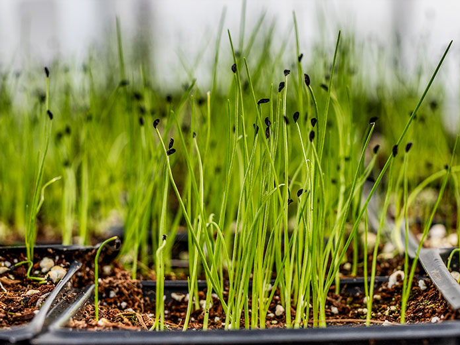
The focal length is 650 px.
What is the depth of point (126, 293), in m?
0.10
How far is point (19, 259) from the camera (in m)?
0.10
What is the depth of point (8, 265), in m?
0.10
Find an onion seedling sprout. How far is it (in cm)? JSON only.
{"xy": [97, 271], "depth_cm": 9.8}
